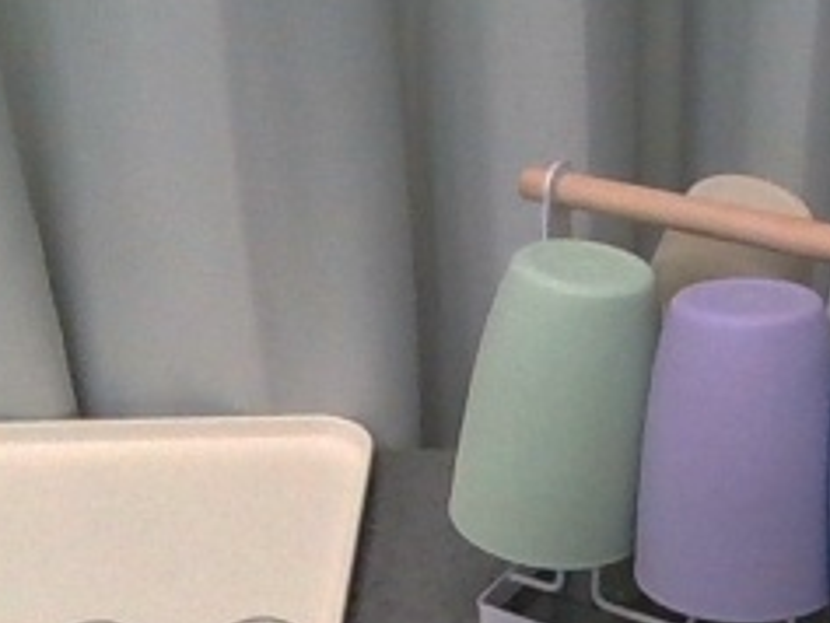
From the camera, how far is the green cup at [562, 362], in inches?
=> About 19.2in
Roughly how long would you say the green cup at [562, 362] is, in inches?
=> About 4.7in
